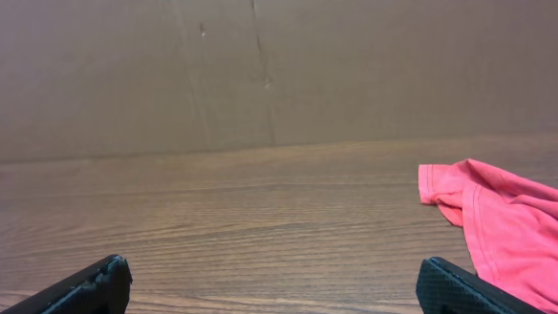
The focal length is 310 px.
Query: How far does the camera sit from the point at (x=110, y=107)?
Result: Roughly 653 mm from the viewpoint.
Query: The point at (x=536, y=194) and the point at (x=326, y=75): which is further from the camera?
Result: Farther: the point at (x=326, y=75)
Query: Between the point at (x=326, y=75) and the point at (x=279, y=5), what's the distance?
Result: Estimated: 145 mm.
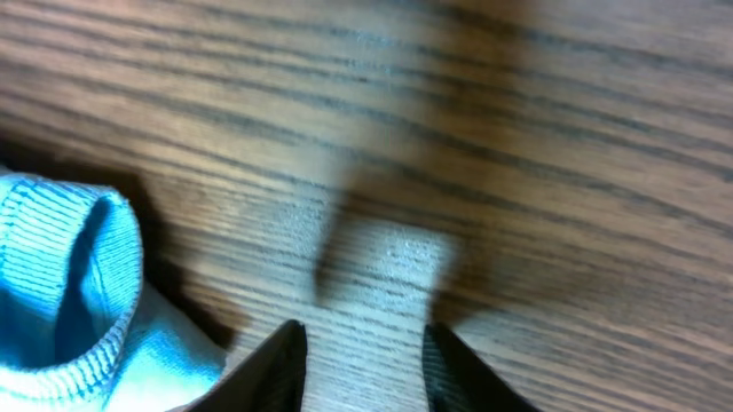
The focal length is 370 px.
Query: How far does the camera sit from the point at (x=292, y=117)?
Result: Roughly 79 mm from the viewpoint.
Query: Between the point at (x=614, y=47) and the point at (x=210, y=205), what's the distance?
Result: Estimated: 92 mm.
